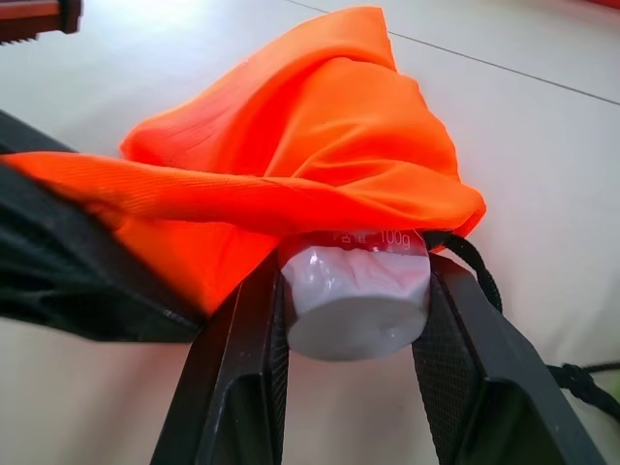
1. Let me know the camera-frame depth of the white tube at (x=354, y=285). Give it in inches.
2.7 in.
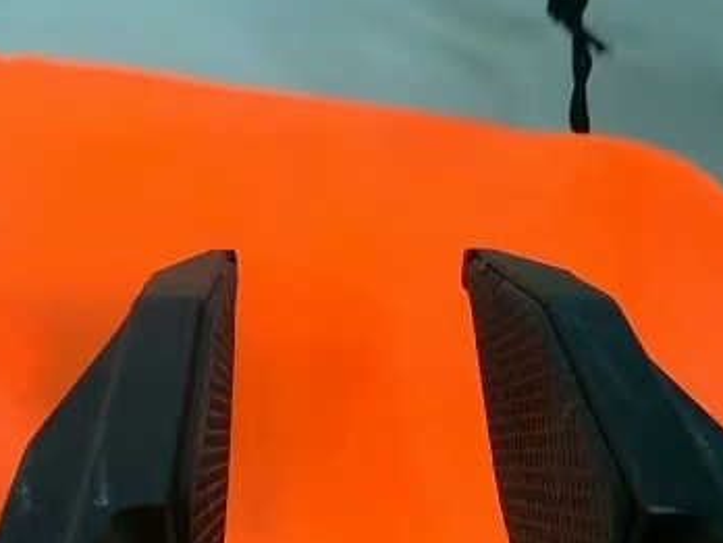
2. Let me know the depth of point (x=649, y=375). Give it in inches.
2.9 in.
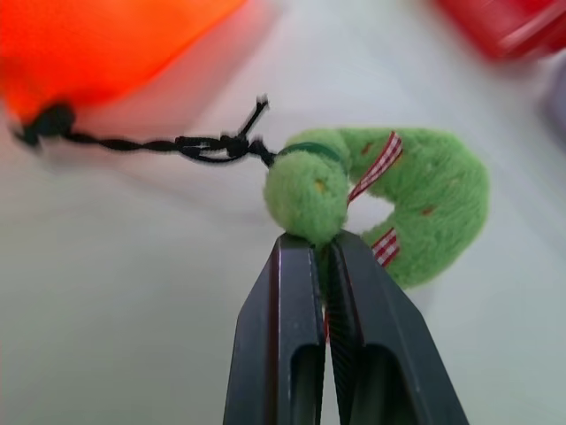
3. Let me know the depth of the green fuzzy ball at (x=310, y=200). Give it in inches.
3.4 in.
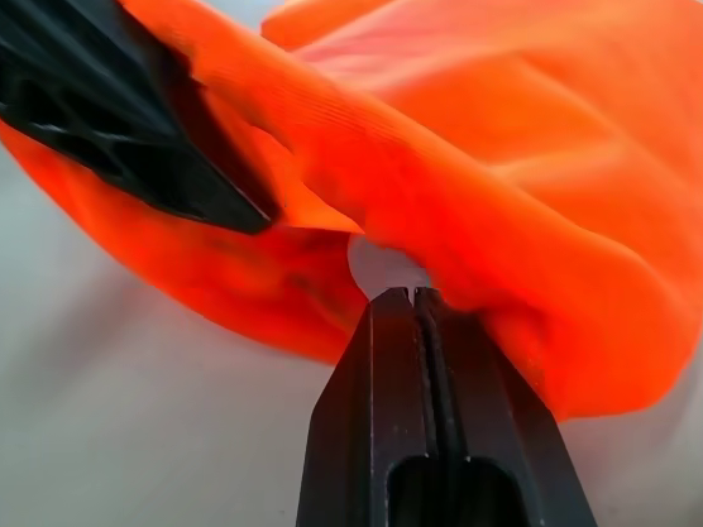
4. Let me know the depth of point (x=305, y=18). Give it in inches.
6.8 in.
